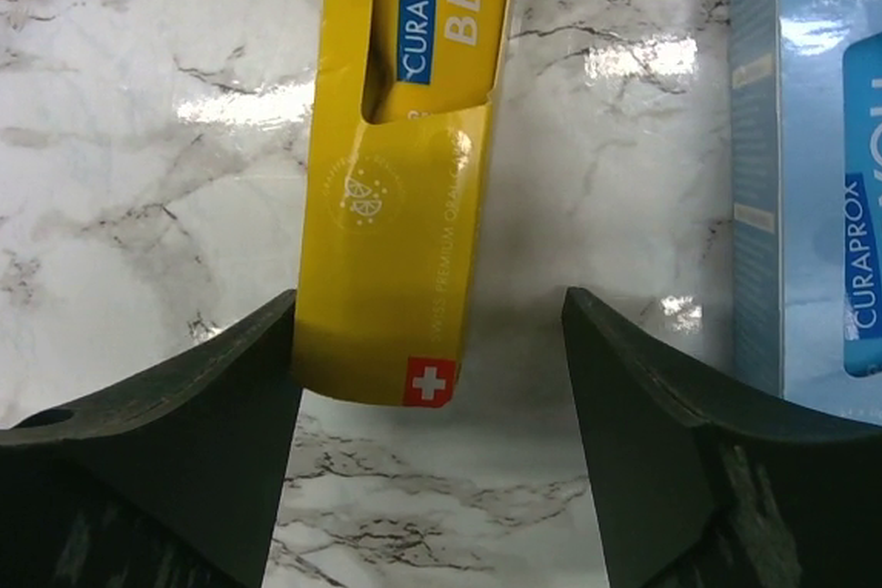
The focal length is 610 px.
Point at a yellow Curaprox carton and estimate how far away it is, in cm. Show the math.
Position in the image: (402, 162)
Edge pixels: (311, 118), (490, 132)
Span in pixels = √((490 - 311)² + (132 - 118)²) = 180 px
True span ≈ 3.4 cm
Distance = focal length · true span / span in pixels = 610 · 3.4 / 180 = 11.5 cm
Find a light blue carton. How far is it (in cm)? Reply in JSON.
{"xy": [841, 131], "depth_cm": 10.7}
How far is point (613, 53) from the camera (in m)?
0.144
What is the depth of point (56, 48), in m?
0.167
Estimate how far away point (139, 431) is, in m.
0.071
